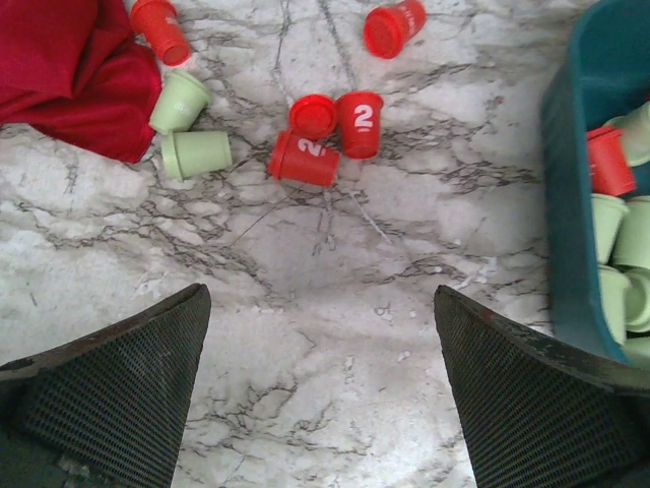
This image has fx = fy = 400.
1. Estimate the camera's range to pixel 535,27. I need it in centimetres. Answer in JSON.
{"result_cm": 31.6}
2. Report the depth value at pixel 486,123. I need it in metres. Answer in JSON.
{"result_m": 0.293}
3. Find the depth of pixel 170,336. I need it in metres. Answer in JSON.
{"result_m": 0.113}
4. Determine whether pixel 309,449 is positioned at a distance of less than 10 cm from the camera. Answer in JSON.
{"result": false}
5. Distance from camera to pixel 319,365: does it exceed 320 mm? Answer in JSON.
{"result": false}
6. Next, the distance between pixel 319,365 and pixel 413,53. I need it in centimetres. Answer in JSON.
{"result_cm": 24.8}
